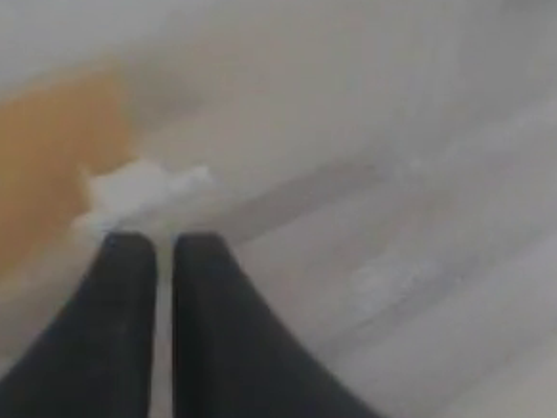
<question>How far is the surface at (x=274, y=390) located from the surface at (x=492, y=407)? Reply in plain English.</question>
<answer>Looks like 33.4 cm.</answer>
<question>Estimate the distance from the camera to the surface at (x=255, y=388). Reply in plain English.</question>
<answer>8.3 cm.</answer>
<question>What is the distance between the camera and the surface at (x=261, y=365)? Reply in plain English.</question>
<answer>8.7 cm, roughly.</answer>
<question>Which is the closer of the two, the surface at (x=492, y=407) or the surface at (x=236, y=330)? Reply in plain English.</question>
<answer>The surface at (x=236, y=330) is closer to the camera.</answer>
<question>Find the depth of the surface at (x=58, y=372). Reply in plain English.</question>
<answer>Depth: 8.7 cm.</answer>
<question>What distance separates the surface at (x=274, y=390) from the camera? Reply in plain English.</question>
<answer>Around 8.2 cm.</answer>
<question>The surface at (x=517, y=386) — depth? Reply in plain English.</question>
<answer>The camera is 40.9 cm from the surface at (x=517, y=386).</answer>
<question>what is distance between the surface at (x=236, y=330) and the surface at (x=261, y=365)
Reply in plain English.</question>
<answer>~0.7 cm</answer>
